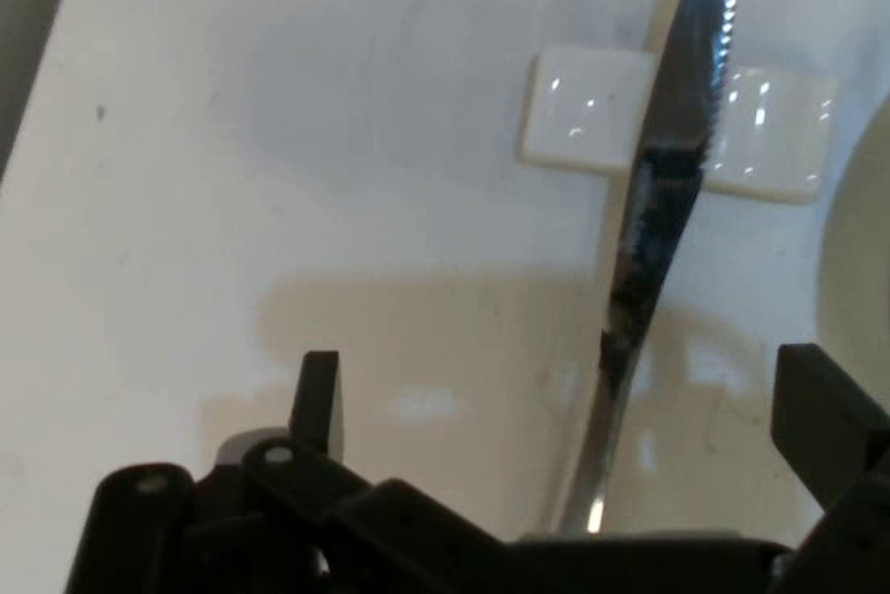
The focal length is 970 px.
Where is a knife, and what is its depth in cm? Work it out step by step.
Pixel: (681, 118)
Endpoints: (626, 201), (687, 216)
Apparent size = sqrt((687 - 626)^2 + (216 - 201)^2) = 63 px
Actual size ≈ 1.6 cm
Depth = focal length * actual size / apparent size = 970 * 1.6 / 63 = 24.6 cm
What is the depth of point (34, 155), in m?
0.321
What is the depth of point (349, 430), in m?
0.286
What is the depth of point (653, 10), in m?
0.273
